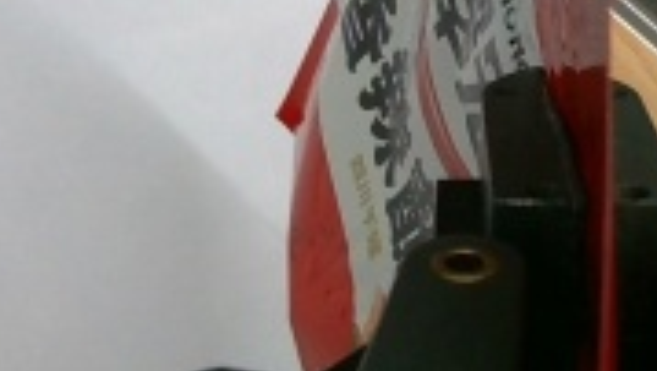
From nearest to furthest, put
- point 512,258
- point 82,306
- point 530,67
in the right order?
point 512,258
point 530,67
point 82,306

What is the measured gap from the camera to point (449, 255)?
7.5 cm

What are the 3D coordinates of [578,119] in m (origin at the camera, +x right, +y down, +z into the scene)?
(0.027, -0.007, 0.083)

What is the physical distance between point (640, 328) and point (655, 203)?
0.49 inches

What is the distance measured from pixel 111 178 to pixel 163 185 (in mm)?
20

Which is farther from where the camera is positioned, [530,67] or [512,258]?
[530,67]

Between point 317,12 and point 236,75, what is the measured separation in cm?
5.4

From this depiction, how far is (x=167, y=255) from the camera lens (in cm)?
34.1

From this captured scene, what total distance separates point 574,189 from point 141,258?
278 mm

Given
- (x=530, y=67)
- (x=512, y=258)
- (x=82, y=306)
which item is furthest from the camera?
(x=82, y=306)

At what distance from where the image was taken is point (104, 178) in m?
0.349

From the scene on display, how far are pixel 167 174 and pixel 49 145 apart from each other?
4.7 centimetres

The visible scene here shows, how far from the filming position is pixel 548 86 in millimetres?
97

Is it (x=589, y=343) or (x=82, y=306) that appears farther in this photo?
(x=82, y=306)

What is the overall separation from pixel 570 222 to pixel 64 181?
0.297 m

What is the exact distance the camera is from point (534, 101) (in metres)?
0.098

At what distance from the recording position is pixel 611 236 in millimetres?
73

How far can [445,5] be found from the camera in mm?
148

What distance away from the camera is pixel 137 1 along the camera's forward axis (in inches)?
15.09

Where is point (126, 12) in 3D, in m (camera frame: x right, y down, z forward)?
(-0.090, -0.080, 0.380)

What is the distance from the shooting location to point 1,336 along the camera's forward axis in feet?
1.053

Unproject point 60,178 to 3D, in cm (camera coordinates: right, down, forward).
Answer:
(-10.4, -0.5, 34.6)
